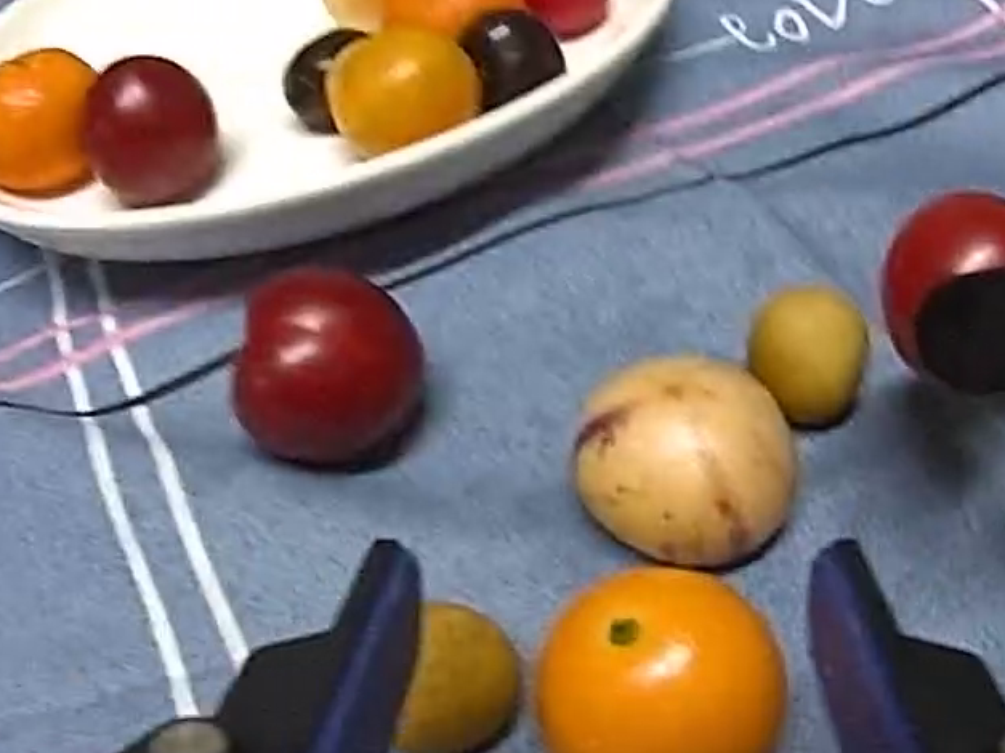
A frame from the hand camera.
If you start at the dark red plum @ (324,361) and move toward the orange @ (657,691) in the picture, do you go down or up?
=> down
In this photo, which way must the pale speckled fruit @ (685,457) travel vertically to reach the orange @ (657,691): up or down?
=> down
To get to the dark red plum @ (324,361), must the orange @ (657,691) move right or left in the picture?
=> left
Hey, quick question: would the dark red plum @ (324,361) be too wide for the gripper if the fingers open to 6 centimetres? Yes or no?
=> no
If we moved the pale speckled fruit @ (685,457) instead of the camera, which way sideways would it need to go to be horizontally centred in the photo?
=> left
